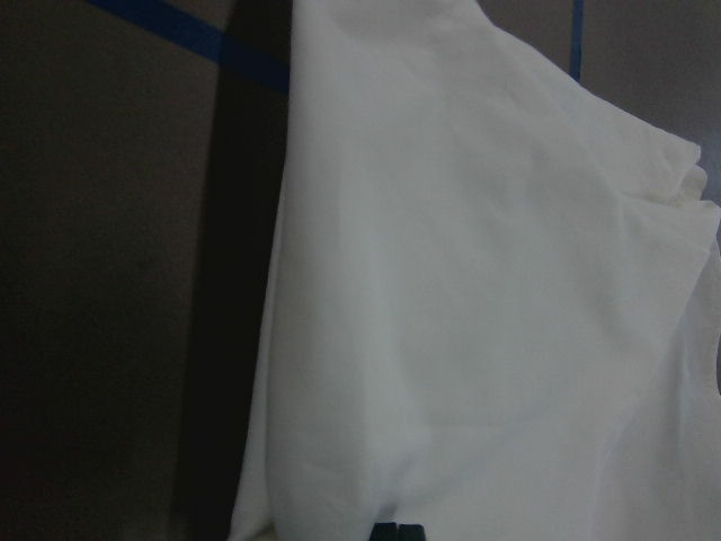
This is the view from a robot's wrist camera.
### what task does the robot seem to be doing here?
It looks like some kind of fabric handling, maybe folding or spreading, but one frame doesn't confirm which.

### Quick check: how far is pixel (414,20) from the spot at (473,283)?
Somewhere around 98 mm.

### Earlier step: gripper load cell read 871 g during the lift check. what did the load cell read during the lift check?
It read 871 g.

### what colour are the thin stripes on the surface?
The stripes are blue.

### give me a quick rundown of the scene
A piece of white fabric lies loosely bunched and folded over a dark surface marked with blue lines. The lighting is dim, and a small dark tip pokes in at the bottom edge, probably part of the gripper.

### Can you tell how far the spot at (473,283) is from the camera?
It's about 200 mm away.

